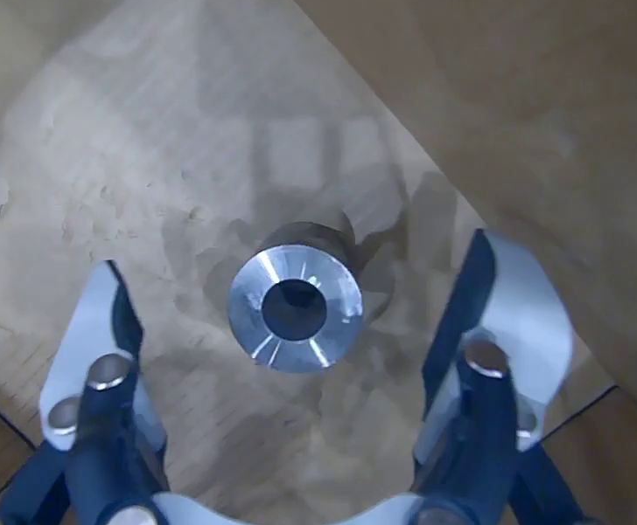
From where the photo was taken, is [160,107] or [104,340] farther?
[160,107]

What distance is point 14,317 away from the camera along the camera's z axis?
178mm

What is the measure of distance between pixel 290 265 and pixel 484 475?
0.208 ft

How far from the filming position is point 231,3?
144 millimetres

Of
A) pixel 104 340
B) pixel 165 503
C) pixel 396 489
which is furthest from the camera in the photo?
pixel 396 489

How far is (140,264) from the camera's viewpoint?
170mm

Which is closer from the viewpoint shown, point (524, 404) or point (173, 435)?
point (524, 404)

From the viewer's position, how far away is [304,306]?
12.0 centimetres

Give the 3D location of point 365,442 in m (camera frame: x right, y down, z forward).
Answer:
(0.019, 0.079, 0.189)

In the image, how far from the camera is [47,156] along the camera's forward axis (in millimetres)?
160

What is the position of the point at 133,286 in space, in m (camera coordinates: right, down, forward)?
(-0.076, 0.012, 0.173)

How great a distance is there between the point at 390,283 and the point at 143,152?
4.28 inches

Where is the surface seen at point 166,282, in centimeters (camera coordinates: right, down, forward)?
(-6.2, 1.0, 17.2)

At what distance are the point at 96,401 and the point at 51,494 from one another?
0.02 meters

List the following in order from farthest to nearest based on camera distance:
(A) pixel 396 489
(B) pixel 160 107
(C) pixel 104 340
(A) pixel 396 489 → (B) pixel 160 107 → (C) pixel 104 340

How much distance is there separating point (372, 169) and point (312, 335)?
0.235 ft

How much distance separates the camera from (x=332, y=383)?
18.2 cm

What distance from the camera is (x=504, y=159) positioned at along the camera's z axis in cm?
9.4

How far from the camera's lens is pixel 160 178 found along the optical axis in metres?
0.16

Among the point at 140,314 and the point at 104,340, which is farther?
the point at 140,314

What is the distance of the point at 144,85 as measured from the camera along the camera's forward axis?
0.15m

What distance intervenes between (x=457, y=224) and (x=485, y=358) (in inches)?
3.66

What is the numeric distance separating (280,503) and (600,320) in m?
0.15
